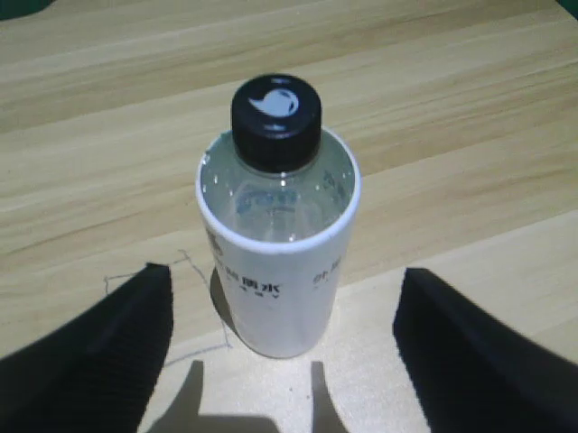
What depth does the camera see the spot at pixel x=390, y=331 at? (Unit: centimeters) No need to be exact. about 29cm
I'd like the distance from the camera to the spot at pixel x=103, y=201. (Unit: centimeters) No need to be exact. about 35cm
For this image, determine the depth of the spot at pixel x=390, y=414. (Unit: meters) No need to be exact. about 0.27m
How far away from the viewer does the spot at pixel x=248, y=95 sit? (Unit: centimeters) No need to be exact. about 14cm
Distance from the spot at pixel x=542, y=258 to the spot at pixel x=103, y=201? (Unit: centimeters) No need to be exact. about 33cm
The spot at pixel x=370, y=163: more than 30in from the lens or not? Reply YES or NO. NO
